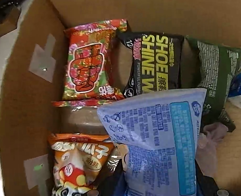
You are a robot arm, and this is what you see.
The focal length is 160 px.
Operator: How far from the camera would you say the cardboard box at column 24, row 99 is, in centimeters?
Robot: Close to 13.9 centimeters.
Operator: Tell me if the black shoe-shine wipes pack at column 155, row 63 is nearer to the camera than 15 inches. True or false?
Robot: True.
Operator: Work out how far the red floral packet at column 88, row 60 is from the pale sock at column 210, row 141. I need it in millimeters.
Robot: Close to 166 millimeters.
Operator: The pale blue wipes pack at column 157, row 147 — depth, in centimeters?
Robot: About 8.5 centimeters.
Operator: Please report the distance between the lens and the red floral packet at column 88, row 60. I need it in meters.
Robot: I'd estimate 0.184 meters.
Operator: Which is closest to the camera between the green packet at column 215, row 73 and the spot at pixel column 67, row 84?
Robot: The green packet at column 215, row 73 is in front.
